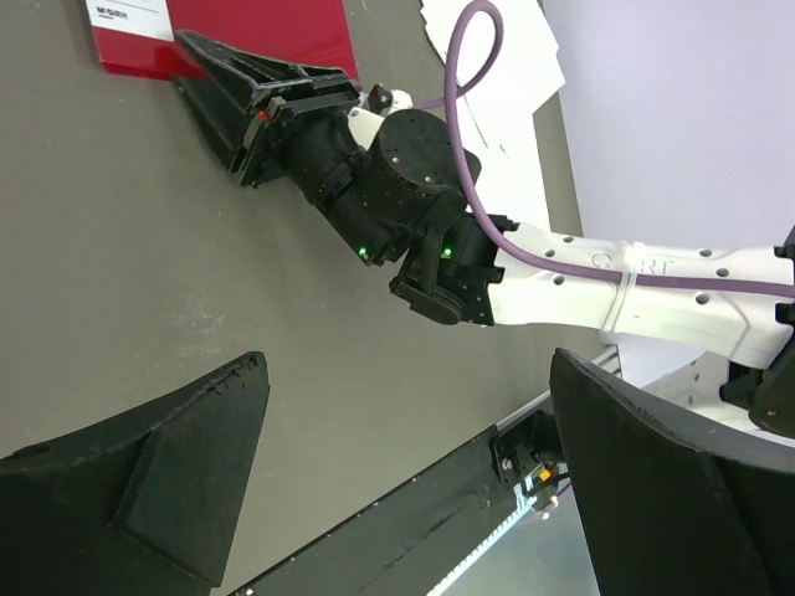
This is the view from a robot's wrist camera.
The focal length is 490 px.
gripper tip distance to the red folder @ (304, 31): 0.407m
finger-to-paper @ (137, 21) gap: 0.334m
